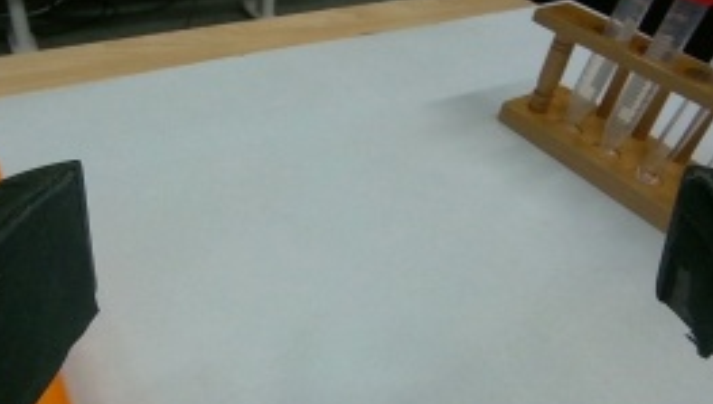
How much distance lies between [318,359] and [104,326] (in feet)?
0.301

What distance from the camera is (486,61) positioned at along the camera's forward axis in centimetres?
50.0

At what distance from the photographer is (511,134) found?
41.6 centimetres

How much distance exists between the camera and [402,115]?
0.414 metres

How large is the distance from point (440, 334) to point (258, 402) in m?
0.088

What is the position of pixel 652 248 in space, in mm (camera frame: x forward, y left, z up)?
(344, -166, -25)

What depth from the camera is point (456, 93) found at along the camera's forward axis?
1.479 ft

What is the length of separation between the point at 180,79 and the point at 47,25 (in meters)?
1.602

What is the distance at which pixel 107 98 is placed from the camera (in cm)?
37.6

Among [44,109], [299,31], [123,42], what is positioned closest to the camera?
[44,109]

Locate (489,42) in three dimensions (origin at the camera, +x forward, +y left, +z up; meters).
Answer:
(0.534, -0.120, 0.146)

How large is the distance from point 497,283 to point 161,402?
0.169 m

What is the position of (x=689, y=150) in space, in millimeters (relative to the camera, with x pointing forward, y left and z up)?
(382, -210, 33)

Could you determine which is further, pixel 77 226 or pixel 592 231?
pixel 592 231

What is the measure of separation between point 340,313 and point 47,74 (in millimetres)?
306

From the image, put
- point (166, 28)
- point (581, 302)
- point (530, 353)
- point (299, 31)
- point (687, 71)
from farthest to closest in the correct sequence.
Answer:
point (166, 28)
point (299, 31)
point (687, 71)
point (581, 302)
point (530, 353)

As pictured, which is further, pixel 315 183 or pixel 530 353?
pixel 315 183

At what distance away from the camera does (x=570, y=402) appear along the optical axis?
25.7 centimetres

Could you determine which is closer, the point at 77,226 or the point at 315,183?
the point at 77,226

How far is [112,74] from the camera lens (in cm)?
43.6

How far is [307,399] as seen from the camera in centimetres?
23.8

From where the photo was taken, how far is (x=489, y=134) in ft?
1.350

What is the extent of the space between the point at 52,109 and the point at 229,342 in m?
0.211
